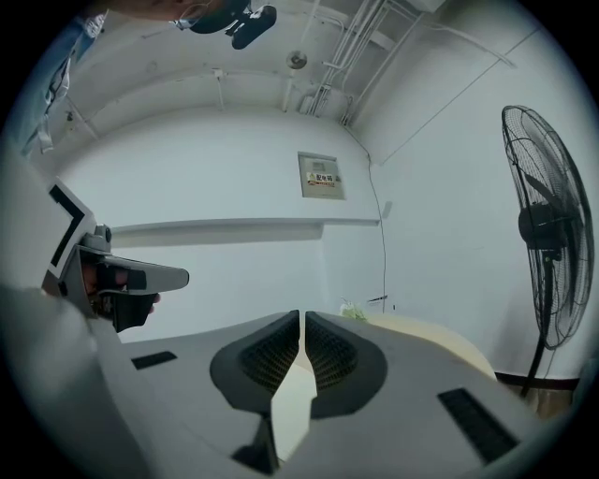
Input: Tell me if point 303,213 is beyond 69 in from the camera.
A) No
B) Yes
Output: A) No
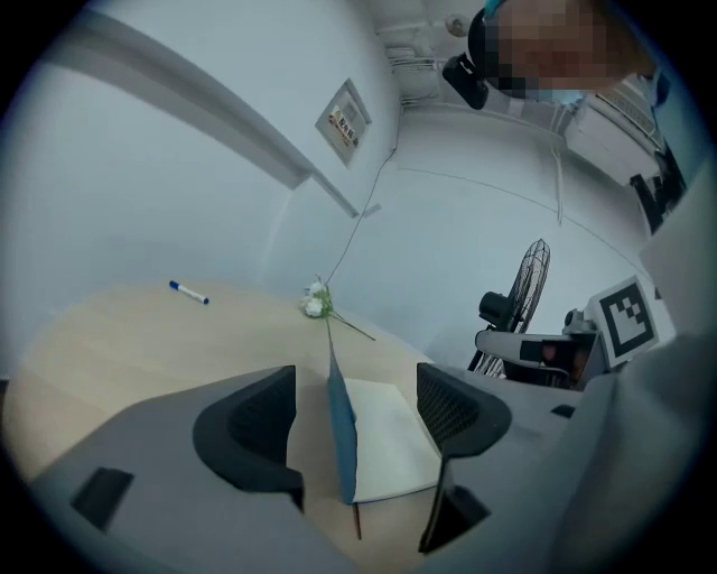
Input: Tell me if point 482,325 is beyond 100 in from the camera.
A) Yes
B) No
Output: B) No
